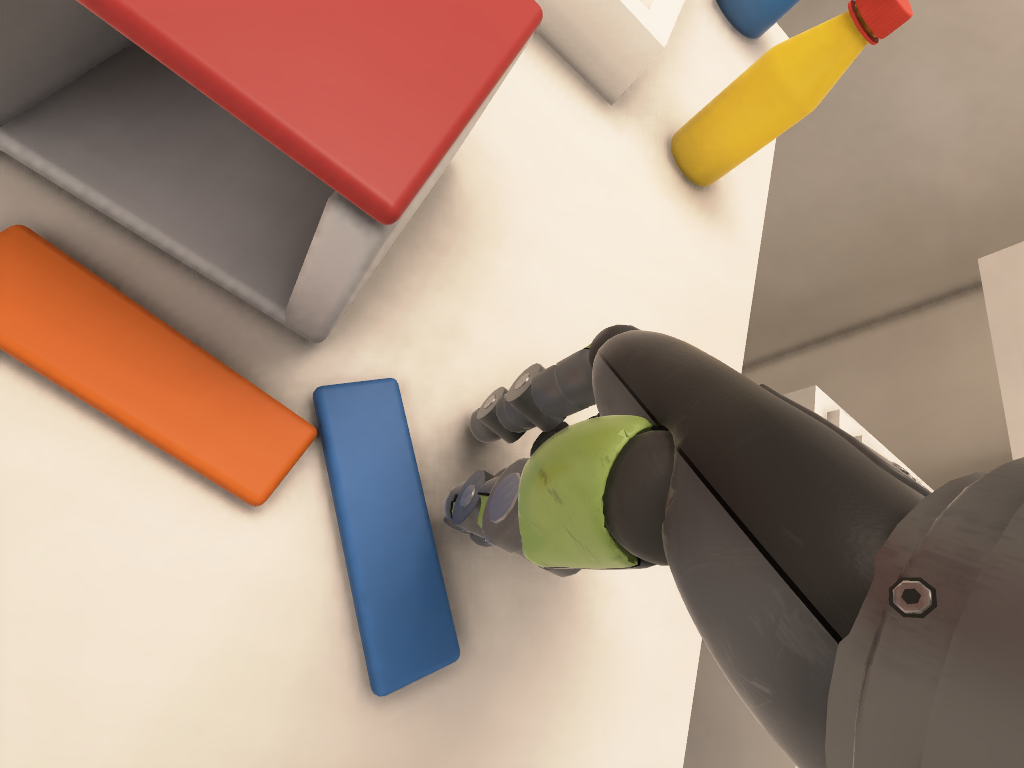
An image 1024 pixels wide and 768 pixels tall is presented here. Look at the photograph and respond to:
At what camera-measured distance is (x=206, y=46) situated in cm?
10.1

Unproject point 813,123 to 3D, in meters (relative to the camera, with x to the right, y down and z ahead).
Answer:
(0.623, -0.538, 1.048)

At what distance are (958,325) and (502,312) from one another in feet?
4.670

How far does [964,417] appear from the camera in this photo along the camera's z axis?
1066 millimetres

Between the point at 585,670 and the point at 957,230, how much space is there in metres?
1.398

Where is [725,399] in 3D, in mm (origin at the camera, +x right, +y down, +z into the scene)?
(37, 3, 87)

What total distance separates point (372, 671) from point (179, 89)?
0.203 meters

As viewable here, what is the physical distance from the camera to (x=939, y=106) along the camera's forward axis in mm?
952

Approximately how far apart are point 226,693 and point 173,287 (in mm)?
122

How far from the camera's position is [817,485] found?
65 millimetres

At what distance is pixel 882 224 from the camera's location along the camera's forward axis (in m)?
1.164

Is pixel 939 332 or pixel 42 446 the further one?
pixel 939 332

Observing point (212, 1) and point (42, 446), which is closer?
point (212, 1)

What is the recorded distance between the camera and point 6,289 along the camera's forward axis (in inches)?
5.29

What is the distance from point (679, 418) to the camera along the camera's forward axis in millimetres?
89

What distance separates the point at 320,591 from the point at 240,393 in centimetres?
6.7

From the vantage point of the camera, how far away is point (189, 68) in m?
0.099

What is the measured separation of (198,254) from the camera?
0.531 ft

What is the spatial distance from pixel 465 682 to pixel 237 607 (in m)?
0.079

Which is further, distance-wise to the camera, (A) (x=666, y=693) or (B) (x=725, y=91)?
(B) (x=725, y=91)

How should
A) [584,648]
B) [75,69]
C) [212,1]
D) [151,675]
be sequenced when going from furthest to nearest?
[584,648] → [75,69] → [151,675] → [212,1]

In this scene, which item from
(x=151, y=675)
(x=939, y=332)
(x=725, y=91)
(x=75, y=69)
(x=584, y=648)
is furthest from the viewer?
(x=939, y=332)

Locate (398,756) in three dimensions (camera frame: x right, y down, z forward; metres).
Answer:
(-0.035, 0.116, 0.157)
